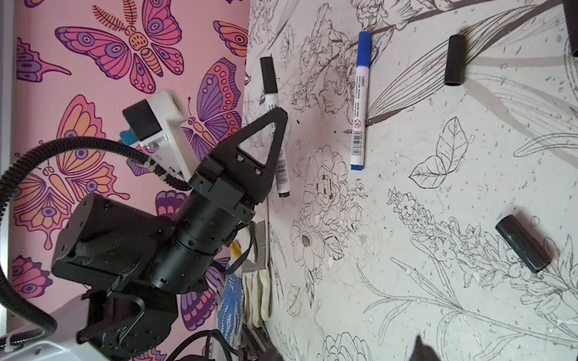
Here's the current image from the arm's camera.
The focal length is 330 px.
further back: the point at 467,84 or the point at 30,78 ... The point at 30,78.
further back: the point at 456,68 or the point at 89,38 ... The point at 89,38.
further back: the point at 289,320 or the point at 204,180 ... The point at 289,320.
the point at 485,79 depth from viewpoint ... 0.220 meters.
